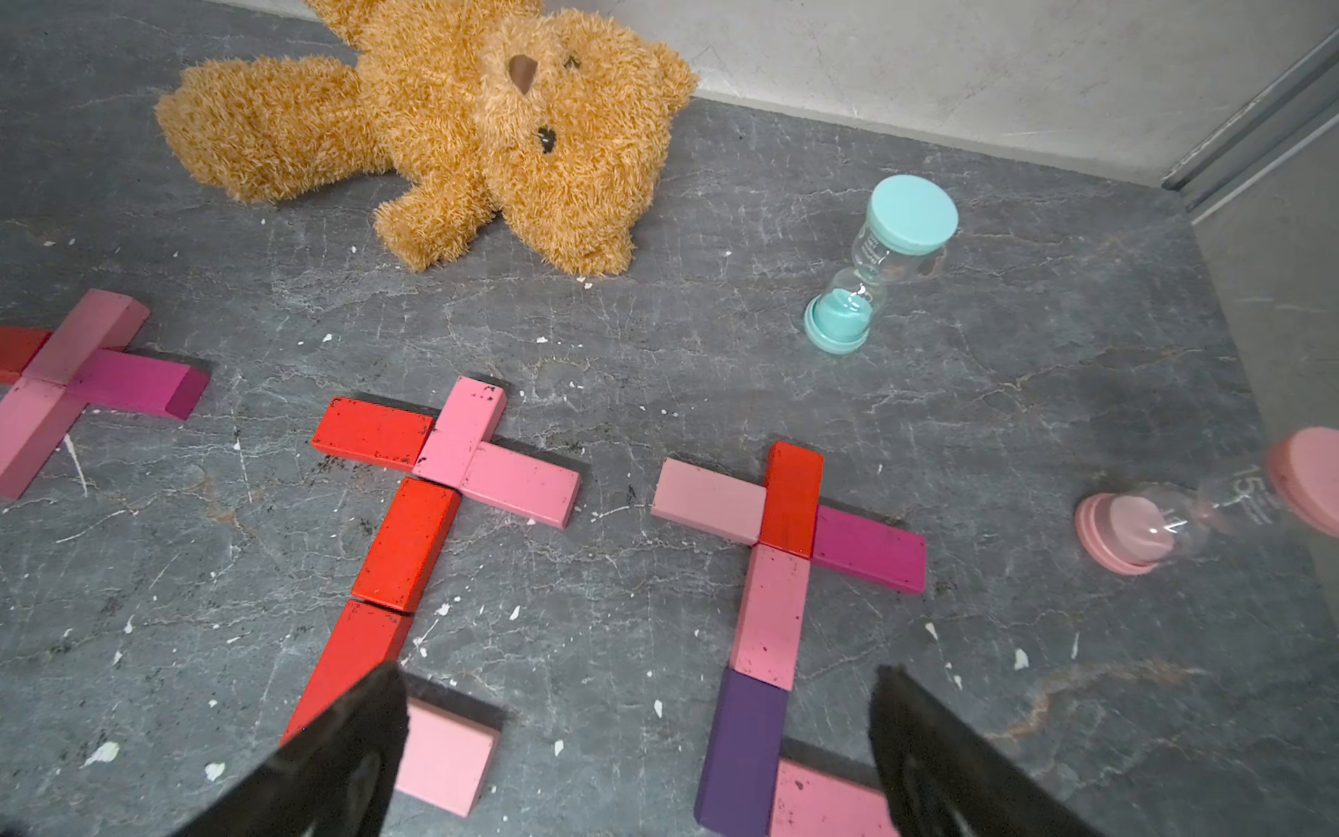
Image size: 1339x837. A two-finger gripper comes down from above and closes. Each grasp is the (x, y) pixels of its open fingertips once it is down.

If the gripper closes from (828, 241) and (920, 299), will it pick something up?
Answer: Yes

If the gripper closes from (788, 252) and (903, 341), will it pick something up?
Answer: No

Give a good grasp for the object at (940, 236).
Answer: [[833, 223], [938, 286]]

